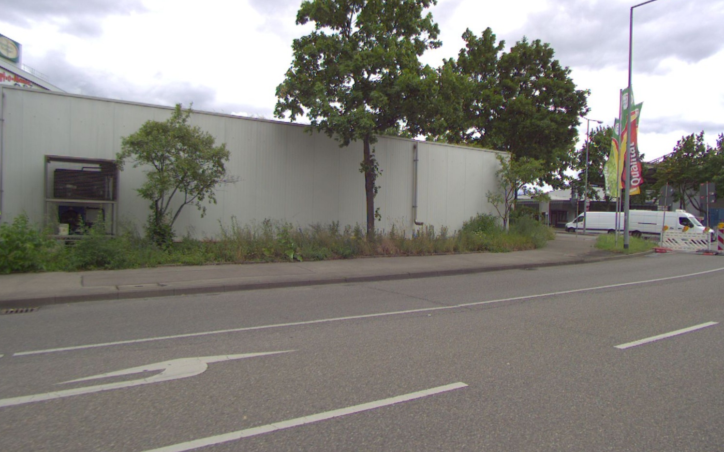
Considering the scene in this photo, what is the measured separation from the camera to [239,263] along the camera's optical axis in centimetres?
1238

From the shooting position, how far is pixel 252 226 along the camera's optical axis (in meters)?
17.0

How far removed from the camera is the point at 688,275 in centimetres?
1361

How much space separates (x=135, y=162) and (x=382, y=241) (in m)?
8.32

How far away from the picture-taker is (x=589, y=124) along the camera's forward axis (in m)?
66.4

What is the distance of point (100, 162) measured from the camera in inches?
550

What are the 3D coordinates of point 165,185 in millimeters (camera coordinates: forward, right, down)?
(12377, -5158, -1023)

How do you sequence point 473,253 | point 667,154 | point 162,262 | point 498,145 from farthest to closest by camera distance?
point 667,154
point 498,145
point 473,253
point 162,262

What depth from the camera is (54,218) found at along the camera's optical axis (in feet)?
42.9

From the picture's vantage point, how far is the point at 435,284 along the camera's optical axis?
35.7 feet

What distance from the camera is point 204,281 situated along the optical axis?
9988mm

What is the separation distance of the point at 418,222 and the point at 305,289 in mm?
12124

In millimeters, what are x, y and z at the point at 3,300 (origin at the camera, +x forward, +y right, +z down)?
(7933, -6048, 1212)

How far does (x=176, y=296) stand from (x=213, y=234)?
7.66 m

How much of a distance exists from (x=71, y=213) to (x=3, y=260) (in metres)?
2.92

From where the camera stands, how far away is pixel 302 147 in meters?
17.9

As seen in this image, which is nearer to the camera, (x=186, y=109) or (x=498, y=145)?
(x=186, y=109)

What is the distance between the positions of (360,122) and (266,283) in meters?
5.59

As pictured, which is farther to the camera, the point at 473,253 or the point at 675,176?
the point at 675,176

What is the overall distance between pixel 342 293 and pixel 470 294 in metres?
2.60

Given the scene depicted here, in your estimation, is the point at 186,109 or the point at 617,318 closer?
the point at 617,318

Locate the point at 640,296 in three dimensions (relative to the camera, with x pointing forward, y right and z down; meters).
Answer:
(9.71, 5.59, 1.36)

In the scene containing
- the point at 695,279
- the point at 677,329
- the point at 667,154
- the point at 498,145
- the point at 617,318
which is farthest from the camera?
the point at 667,154
